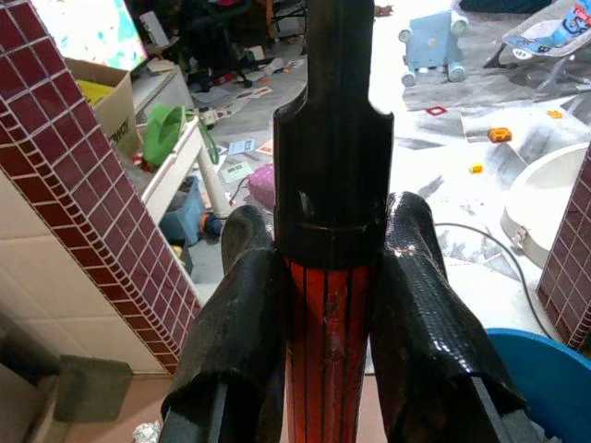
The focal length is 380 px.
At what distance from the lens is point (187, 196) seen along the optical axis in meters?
1.26

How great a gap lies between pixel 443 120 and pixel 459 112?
9.5 centimetres

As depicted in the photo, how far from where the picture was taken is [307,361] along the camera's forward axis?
8.9 centimetres

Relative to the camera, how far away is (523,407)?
0.05 metres

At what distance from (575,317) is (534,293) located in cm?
15.7

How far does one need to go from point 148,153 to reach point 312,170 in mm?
1168

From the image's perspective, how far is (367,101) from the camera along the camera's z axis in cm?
6.2

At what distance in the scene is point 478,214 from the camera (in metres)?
1.15

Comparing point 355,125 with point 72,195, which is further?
point 72,195

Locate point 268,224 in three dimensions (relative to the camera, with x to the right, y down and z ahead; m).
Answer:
(-0.007, 0.001, 0.091)

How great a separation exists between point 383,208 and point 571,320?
36.19 inches

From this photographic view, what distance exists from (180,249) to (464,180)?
0.97 metres

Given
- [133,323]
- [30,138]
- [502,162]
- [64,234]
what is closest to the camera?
[30,138]

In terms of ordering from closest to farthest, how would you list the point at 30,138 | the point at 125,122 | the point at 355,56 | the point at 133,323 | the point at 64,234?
the point at 355,56 < the point at 30,138 < the point at 64,234 < the point at 133,323 < the point at 125,122

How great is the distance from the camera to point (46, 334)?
87.4cm

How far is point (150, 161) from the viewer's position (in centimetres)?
111.9

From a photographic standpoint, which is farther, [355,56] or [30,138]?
[30,138]

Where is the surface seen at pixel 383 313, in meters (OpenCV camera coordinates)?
(0.016, 0.018, 0.071)

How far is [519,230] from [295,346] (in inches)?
43.03

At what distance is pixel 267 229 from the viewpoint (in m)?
0.09

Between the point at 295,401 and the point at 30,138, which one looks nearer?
the point at 295,401

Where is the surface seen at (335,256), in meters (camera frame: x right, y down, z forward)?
(0.007, 0.007, 0.071)

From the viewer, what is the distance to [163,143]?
1.12 m
